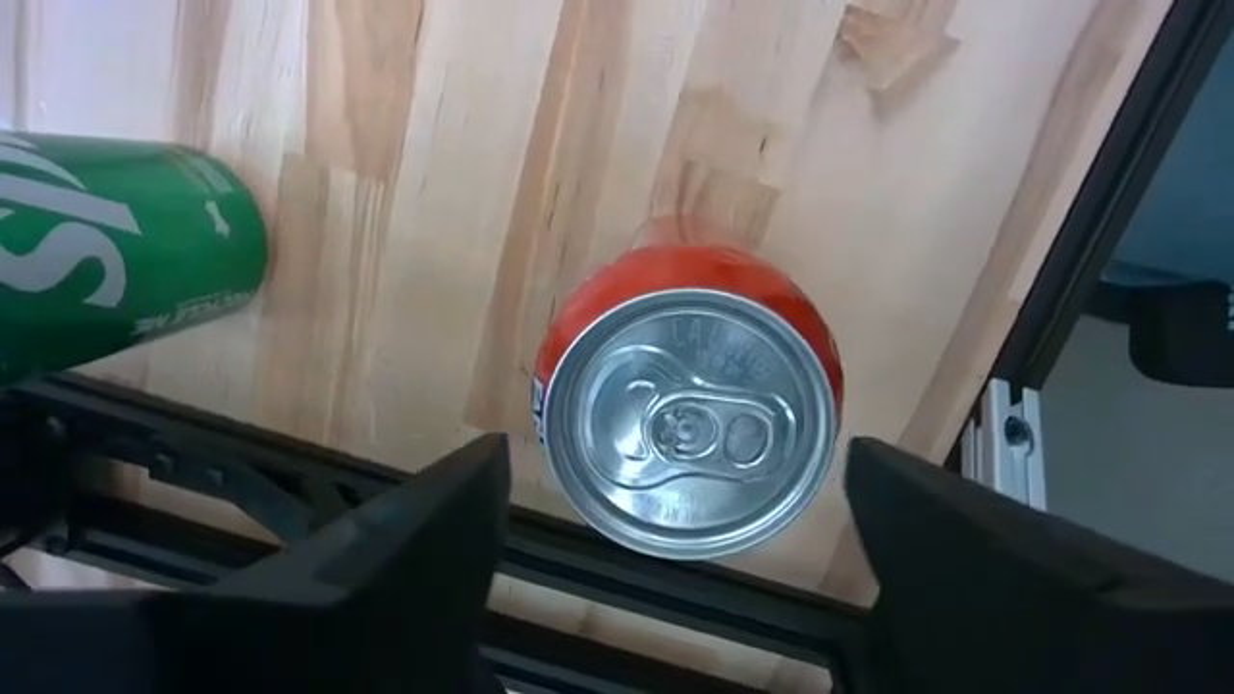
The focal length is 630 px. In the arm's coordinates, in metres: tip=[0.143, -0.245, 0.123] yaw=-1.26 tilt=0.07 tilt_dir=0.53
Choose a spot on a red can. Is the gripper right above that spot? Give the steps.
Red can: at (689, 417)
Spot straight below the gripper: (677, 441)
Error right in the image ≈ 0.002 m
Error up in the image ≈ 0.004 m
Image right, in the arm's axes = (cos(yaw), sin(yaw)) = (cos(-1.26), sin(-1.26)) = (0.306, -0.952)
Image up, in the arm's axes = (-sin(yaw), cos(yaw)) = (0.952, 0.306)
Move = error right × image right + error up × image up = 0.002 × (0.306, -0.952) + 0.004 × (0.952, 0.306) = (0.004, -0.001) m
Target = tip + move = (0.143, -0.245) + (0.004, -0.001) = (0.147, -0.246) m
Length of the move = √(0.004² + (-0.001)²) = 0.004 m
Lined up (within 0.02 m)? 0.004 < 0.02, so yes
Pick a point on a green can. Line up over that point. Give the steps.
Green can: at (118, 251)
Spot straight below the gripper: (677, 441)
Error right in the image ≈ -0.147 m
Error up in the image ≈ 0.030 m
Image right, in the arm's axes = (cos(yaw), sin(yaw)) = (cos(-1.26), sin(-1.26)) = (0.306, -0.952)
Image up, in the arm's axes = (-sin(yaw), cos(yaw)) = (0.952, 0.306)
Move = error right × image right + error up × image up = -0.147 × (0.306, -0.952) + 0.030 × (0.952, 0.306) = (-0.016, 0.149) m
Target = tip + move = (0.143, -0.245) + (-0.016, 0.149) = (0.127, -0.096) m
Length of the move = √((-0.016)² + 0.149²) = 0.150 m
Lined up before the move (within 0.02 m)? 0.150 ≥ 0.02, so no
